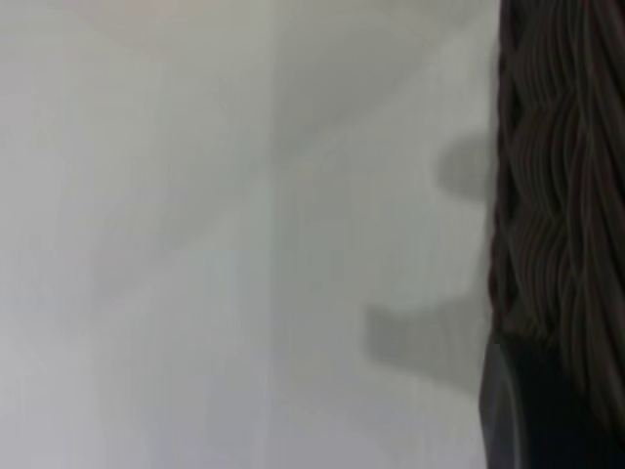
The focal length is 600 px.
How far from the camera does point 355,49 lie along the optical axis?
0.907 ft

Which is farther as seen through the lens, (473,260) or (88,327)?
(88,327)

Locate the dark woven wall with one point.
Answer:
(562, 194)

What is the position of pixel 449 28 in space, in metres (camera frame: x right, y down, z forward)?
(0.057, -0.093, 0.263)

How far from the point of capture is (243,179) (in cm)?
29.1

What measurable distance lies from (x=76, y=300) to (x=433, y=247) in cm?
19.9

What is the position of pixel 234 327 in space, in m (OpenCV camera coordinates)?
(-0.043, 0.044, 0.306)

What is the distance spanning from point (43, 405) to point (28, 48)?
0.20 meters

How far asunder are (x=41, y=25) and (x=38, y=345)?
0.580 ft

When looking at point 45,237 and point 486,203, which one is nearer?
point 486,203

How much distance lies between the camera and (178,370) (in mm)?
311

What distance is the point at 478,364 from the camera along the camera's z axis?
10.63 inches

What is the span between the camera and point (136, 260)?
31.4 centimetres

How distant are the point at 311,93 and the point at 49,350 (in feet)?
0.68

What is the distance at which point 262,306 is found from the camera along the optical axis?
0.30 metres

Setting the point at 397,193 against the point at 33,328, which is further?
the point at 33,328

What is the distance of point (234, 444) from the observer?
30.4cm

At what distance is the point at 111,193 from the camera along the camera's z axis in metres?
0.32
